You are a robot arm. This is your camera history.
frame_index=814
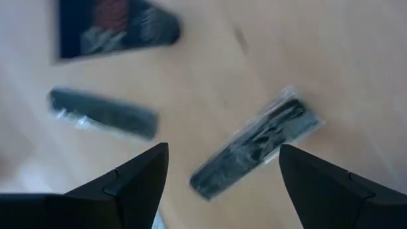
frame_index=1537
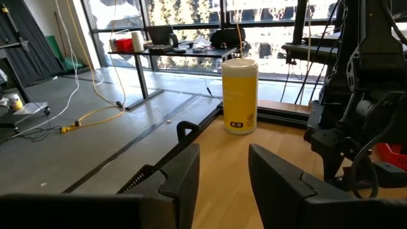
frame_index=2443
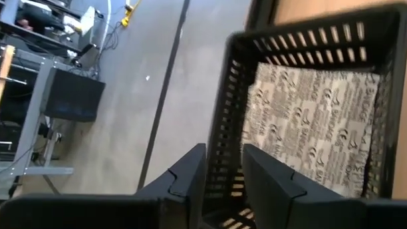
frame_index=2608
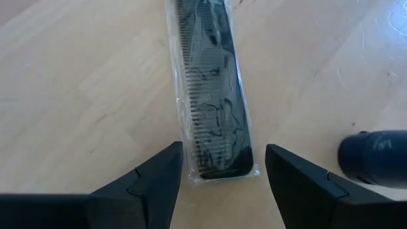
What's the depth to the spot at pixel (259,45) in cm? Around 11.0 cm.
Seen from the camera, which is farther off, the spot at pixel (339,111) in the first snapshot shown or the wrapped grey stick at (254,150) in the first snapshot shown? The wrapped grey stick at (254,150) in the first snapshot shown.
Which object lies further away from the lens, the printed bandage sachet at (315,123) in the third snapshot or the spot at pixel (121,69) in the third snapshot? The spot at pixel (121,69) in the third snapshot.
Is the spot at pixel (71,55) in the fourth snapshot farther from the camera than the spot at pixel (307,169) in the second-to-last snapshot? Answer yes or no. No.
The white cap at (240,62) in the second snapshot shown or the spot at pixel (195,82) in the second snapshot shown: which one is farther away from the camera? The spot at pixel (195,82) in the second snapshot shown.
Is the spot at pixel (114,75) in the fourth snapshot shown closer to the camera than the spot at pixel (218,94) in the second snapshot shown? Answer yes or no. Yes.
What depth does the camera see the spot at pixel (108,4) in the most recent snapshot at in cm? Around 10.1 cm.
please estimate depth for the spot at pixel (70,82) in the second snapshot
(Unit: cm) Around 417.4 cm.
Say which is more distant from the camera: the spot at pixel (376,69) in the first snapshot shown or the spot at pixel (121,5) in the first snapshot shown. The spot at pixel (376,69) in the first snapshot shown.
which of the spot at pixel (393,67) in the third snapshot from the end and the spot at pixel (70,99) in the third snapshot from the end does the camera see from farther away The spot at pixel (70,99) in the third snapshot from the end.
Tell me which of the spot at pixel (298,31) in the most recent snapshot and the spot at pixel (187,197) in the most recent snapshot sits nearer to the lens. The spot at pixel (187,197) in the most recent snapshot.
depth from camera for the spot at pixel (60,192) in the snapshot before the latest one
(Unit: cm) Around 260.3 cm.
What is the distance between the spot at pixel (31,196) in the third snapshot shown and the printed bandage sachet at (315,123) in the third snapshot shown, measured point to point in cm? Around 16.6 cm.
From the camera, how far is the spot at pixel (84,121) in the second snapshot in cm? Around 267.1 cm.
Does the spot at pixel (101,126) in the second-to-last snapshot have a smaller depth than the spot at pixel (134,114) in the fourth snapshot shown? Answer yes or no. No.
